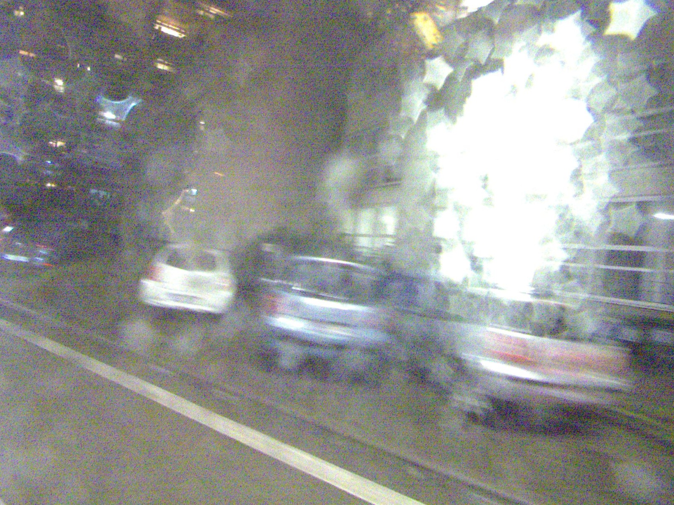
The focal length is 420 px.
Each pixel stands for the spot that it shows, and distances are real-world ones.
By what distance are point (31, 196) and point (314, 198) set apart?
55.5ft

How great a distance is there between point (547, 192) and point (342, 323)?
11371mm

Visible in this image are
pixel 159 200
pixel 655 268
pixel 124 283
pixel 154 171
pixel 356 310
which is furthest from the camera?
pixel 154 171

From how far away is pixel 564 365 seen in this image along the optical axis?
4239mm

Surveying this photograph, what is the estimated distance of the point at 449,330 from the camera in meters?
5.30

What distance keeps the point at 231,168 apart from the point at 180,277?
1390cm

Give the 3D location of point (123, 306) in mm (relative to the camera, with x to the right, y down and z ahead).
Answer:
(-4282, 1058, 8460)

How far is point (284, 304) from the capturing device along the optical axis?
5.22m

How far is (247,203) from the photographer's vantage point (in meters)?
21.6

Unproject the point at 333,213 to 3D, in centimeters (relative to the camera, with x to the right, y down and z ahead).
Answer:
(-18, -214, 2412)

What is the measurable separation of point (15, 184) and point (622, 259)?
99.5 ft

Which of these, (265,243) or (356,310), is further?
(265,243)

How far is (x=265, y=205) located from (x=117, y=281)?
1272cm

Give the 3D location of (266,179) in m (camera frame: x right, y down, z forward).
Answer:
(-3.69, -3.65, 22.06)

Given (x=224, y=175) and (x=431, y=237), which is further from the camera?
(x=224, y=175)

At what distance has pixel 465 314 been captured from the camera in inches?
212

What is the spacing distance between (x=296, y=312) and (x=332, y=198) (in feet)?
63.3

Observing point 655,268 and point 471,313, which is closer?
point 471,313

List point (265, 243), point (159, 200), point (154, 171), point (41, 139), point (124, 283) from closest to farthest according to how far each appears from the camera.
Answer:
1. point (124, 283)
2. point (265, 243)
3. point (41, 139)
4. point (159, 200)
5. point (154, 171)

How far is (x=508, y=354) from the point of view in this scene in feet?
13.9

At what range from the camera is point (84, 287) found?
25.5 ft

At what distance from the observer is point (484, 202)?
16.0 m

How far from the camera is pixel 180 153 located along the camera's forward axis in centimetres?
2513
